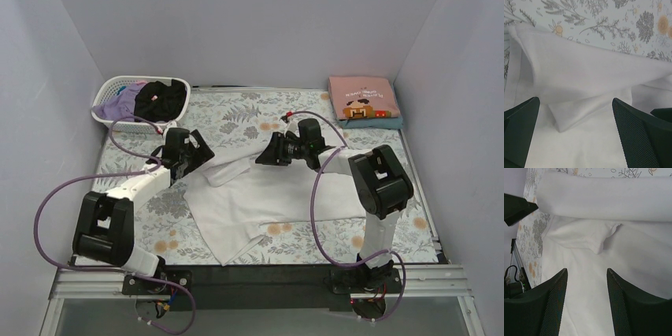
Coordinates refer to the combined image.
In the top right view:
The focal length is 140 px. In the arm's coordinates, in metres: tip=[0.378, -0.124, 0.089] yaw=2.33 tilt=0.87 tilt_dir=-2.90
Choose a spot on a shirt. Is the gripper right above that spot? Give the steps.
Shirt: at (582, 68)
Spot straight below the gripper: (555, 91)
Error right in the picture ≈ 0.044 m
Error up in the picture ≈ 0.032 m
Picture right, in the arm's axes = (cos(yaw), sin(yaw)) = (cos(2.33), sin(2.33)) = (-0.688, 0.725)
Picture up, in the arm's axes = (-sin(yaw), cos(yaw)) = (-0.725, -0.688)
Move = error right × picture right + error up × picture up = 0.044 × (-0.688, 0.725) + 0.032 × (-0.725, -0.688) = (-0.053, 0.010) m
Target = tip + move = (0.378, -0.124) + (-0.053, 0.010) = (0.325, -0.114) m
Distance to move = √((-0.053)² + 0.010²) = 0.054 m
Lined up (within 0.02 m)? 0.054 ≥ 0.02, so no
